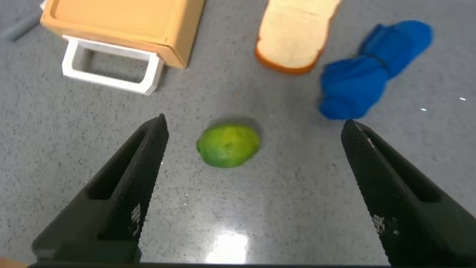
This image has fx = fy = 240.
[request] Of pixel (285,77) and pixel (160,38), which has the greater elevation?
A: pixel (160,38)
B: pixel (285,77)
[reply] A
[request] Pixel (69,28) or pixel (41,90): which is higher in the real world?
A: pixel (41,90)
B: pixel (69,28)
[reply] B
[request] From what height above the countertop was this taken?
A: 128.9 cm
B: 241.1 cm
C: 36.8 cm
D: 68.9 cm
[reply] C
